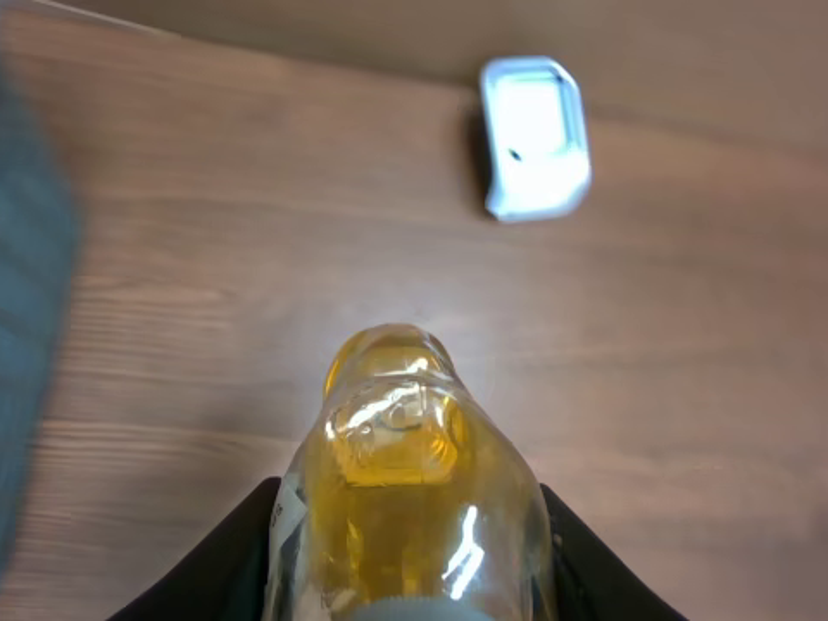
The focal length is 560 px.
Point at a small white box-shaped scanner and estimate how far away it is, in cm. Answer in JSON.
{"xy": [535, 135], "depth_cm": 51.7}
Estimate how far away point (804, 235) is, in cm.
65.0
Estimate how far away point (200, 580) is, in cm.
6.1
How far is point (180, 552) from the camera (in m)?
0.448
